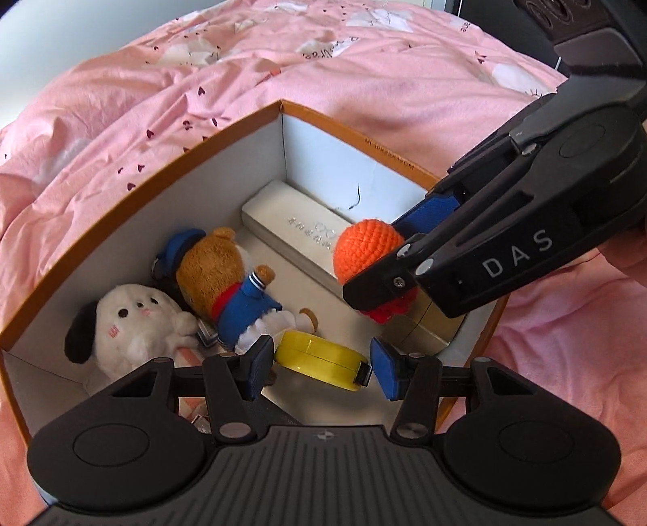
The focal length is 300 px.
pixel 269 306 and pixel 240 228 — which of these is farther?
pixel 240 228

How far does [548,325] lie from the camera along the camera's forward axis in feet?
0.624

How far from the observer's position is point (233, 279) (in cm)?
19.3

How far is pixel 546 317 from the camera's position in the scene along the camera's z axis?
0.626ft

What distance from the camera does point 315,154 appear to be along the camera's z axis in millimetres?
228

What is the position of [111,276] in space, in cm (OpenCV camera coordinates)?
(-14.8, 0.4, 17.2)

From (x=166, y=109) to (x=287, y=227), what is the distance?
269 millimetres

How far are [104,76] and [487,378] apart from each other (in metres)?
0.578

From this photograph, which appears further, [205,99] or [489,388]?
[205,99]

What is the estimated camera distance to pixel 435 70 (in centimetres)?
27.9

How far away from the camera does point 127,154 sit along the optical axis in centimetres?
30.0

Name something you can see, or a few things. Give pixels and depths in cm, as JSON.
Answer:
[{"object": "yellow tape measure", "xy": [320, 358], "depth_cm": 14.2}, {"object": "box", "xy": [121, 219], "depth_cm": 15.6}]

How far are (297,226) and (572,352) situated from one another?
25.0 centimetres

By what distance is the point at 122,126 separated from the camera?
1.039 ft

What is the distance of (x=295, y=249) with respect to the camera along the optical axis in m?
0.236

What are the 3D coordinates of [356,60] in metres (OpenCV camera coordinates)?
(0.039, -0.257, 0.302)

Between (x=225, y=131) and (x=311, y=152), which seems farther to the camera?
(x=311, y=152)

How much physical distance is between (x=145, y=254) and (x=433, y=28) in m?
0.803
